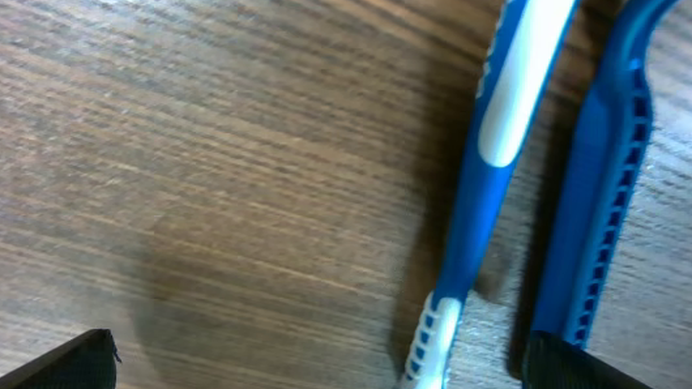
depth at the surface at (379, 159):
3.5in
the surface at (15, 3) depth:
2.8in
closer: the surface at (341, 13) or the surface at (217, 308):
the surface at (341, 13)
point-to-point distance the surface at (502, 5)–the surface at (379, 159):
1.4in
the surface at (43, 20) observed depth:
2.9in
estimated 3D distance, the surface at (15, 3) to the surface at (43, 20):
0.2in
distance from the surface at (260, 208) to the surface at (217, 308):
1.2in
